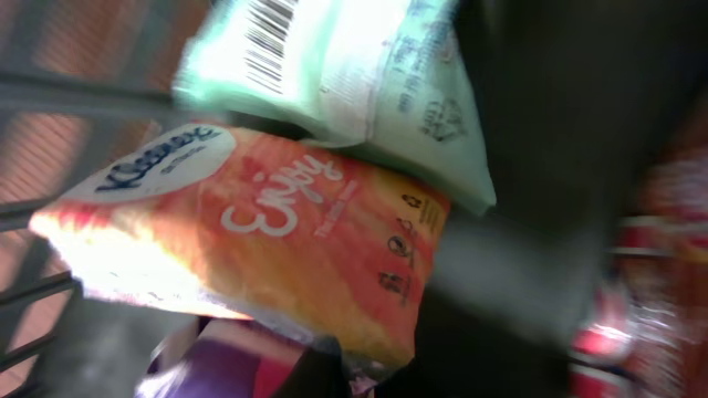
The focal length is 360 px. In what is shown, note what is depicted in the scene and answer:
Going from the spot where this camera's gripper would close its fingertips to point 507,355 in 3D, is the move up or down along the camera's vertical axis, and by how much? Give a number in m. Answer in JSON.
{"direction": "down", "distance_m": 0.020}

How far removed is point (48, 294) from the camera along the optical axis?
11.6 cm

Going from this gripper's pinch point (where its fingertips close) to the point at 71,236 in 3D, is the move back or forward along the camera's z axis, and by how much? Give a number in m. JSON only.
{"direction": "back", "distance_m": 0.023}

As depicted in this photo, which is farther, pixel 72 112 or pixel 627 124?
pixel 627 124

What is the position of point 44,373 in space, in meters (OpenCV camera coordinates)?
(-0.129, 0.072, 0.147)

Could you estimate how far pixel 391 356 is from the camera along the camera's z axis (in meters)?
0.07

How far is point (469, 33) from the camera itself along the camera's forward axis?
0.10 m

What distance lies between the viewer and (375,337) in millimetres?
70

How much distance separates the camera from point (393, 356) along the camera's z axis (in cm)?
6.5

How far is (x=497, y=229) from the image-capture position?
115mm

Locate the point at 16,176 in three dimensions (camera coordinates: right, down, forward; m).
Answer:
(-0.074, -0.005, 0.078)

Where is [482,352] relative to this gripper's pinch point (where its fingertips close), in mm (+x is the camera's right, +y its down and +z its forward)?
(45, 20, 29)

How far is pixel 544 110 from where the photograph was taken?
0.340 feet

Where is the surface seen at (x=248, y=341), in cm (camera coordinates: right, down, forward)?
(-2.8, 3.7, 9.2)

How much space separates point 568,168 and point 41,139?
0.13 meters

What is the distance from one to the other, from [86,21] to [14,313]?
0.316 ft

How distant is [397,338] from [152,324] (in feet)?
0.40

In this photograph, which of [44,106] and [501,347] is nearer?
[44,106]

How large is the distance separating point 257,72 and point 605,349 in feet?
0.41

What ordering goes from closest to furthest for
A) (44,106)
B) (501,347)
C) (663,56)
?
(44,106) → (663,56) → (501,347)

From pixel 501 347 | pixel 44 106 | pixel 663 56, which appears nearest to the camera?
pixel 44 106

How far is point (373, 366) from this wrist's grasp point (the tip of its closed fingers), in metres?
0.03

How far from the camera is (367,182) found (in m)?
0.09

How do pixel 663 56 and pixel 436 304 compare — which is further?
pixel 436 304

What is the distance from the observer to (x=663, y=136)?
9.9 cm

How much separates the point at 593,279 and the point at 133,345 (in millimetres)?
177

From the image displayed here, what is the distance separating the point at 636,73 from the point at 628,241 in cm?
4.8
